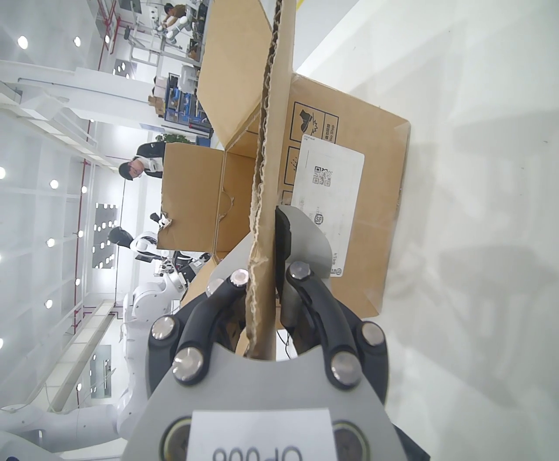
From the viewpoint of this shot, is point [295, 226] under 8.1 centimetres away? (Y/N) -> N
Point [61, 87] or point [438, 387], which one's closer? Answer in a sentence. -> Of the two, point [438, 387] and point [61, 87], the one nearest the camera is point [438, 387].
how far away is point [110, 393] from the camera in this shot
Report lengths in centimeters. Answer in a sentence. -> Along the camera's viewing axis, point [110, 393] is 509.9 centimetres out.
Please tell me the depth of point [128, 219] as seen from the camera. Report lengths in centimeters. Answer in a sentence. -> As far as I can tell, point [128, 219] is 654.9 centimetres from the camera.
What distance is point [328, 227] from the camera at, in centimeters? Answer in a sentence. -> The depth of point [328, 227] is 19.5 centimetres.
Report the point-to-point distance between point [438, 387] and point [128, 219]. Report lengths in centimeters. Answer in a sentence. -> The estimated distance from point [128, 219] to point [438, 387] is 791.5 centimetres.
